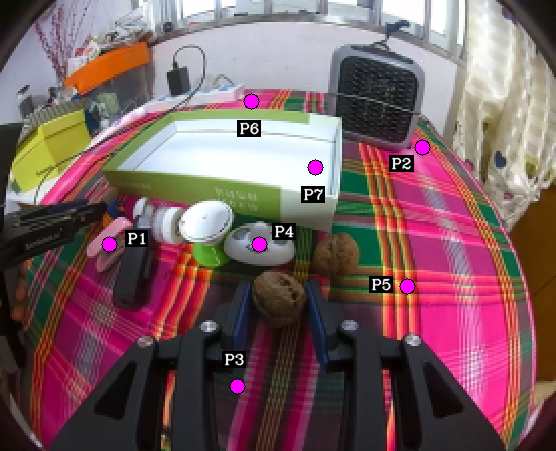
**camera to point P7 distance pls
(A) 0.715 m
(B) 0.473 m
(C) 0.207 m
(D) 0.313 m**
C

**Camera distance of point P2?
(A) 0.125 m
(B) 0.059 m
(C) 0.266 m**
C

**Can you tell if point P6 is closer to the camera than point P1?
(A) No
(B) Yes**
A

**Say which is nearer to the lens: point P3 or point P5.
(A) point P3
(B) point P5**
A

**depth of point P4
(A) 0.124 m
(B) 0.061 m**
A

